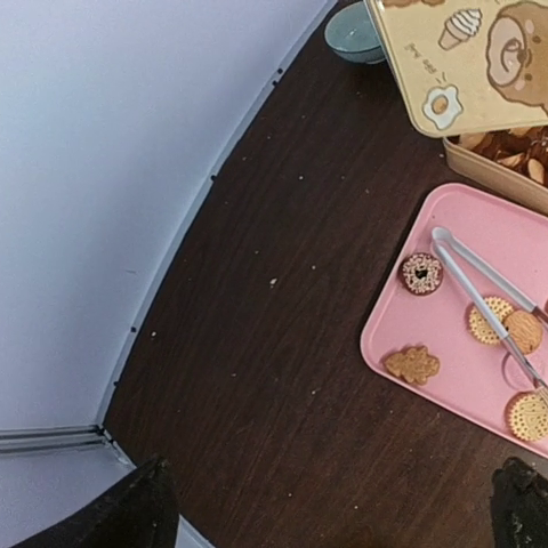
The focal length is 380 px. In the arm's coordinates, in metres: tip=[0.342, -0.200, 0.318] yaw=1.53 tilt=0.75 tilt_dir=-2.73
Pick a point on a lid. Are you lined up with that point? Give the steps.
Lid: pixel (484, 65)
Going straight down, the gripper lands at: (444, 405)
Offset right in the picture ≈ 0.066 m
Offset up in the picture ≈ 0.231 m
Picture right, in the arm's axes = (cos(yaw), sin(yaw)) = (cos(1.53), sin(1.53)) = (0.041, 0.999)
Picture up, in the arm's axes = (-sin(yaw), cos(yaw)) = (-0.999, 0.041)
Move = offset right × picture right + offset up × picture up = 0.066 × (0.041, 0.999) + 0.231 × (-0.999, 0.041) = (-0.228, 0.075) m
Target = tip + move = (0.342, -0.200) + (-0.228, 0.075) = (0.114, -0.125) m
Length of the move = √((-0.228)² + 0.075²) = 0.240 m
Lined up (within 0.02 m)? 0.240 ≥ 0.02, so no
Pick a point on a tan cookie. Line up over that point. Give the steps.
Tan cookie: pixel (410, 364)
Going straight down, the gripper lands at: (444, 405)
Offset right in the picture ≈ -0.035 m
Offset up in the picture ≈ 0.042 m
Picture right, in the arm's axes = (cos(yaw), sin(yaw)) = (cos(1.53), sin(1.53)) = (0.041, 0.999)
Picture up, in the arm's axes = (-sin(yaw), cos(yaw)) = (-0.999, 0.041)
Move = offset right × picture right + offset up × picture up = -0.035 × (0.041, 0.999) + 0.042 × (-0.999, 0.041) = (-0.043, -0.033) m
Target = tip + move = (0.342, -0.200) + (-0.043, -0.033) = (0.299, -0.233) m
Length of the move = √((-0.043)² + (-0.033)²) = 0.054 m
Lined up to begin with (within 0.02 m)? 0.054 ≥ 0.02, so no
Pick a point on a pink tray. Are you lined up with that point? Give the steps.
Pink tray: pixel (547, 257)
Going straight down, the gripper lands at: (444, 405)
Offset right in the picture ≈ 0.115 m
Offset up in the picture ≈ 0.144 m
Picture right, in the arm's axes = (cos(yaw), sin(yaw)) = (cos(1.53), sin(1.53)) = (0.041, 0.999)
Picture up, in the arm's axes = (-sin(yaw), cos(yaw)) = (-0.999, 0.041)
Move = offset right × picture right + offset up × picture up = 0.115 × (0.041, 0.999) + 0.144 × (-0.999, 0.041) = (-0.139, 0.121) m
Target = tip + move = (0.342, -0.200) + (-0.139, 0.121) = (0.203, -0.079) m
Length of the move = √((-0.139)² + 0.121²) = 0.184 m
Lined up (within 0.02 m)? 0.184 ≥ 0.02, so no
